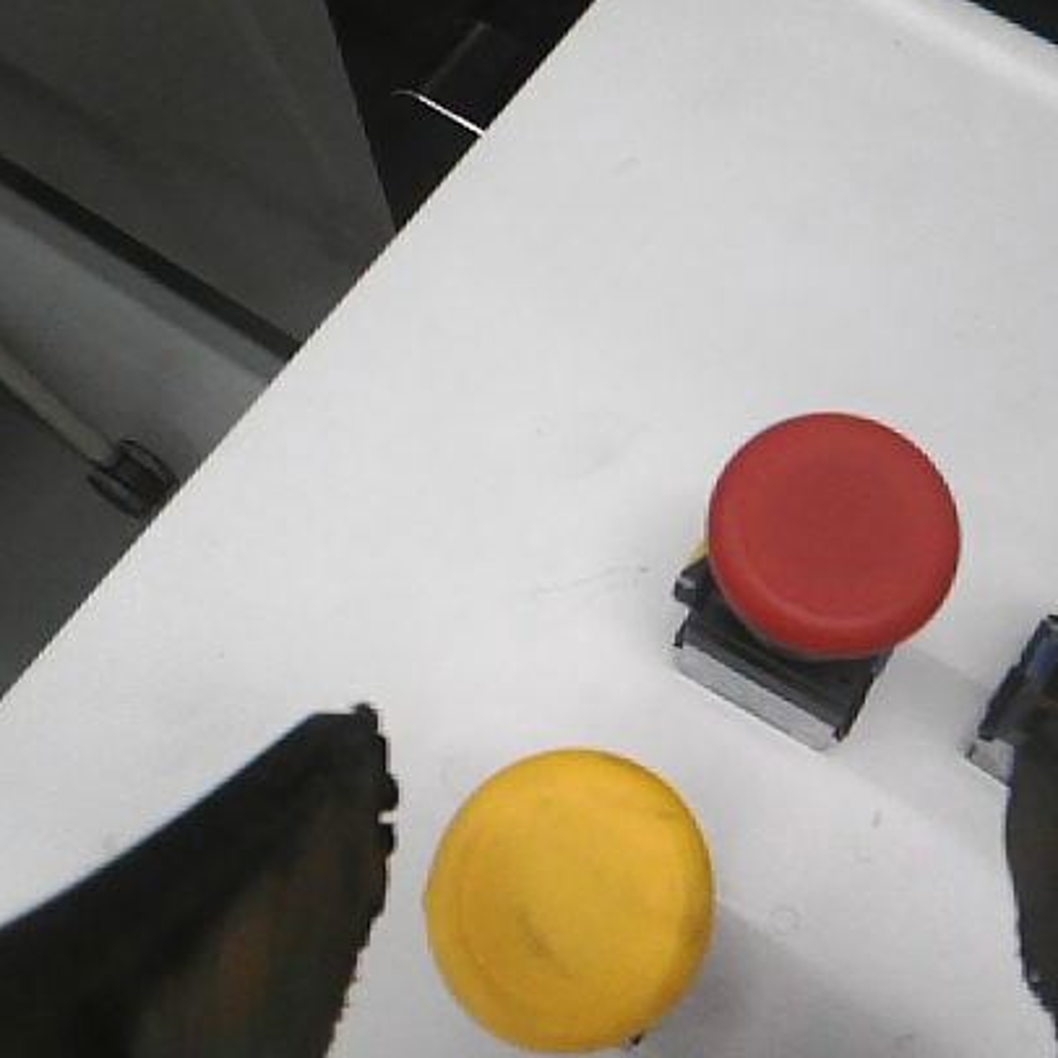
[request] How far should the jaws open to grab the yellow button near (571, 900) (meters)? Reply in plain English.
[reply] Roughly 0.038 m.
[request] what depth is the yellow button near (571, 900) at
Measure in meters. Reply in plain English.
[reply] The yellow button near (571, 900) sits about 0.169 m away.
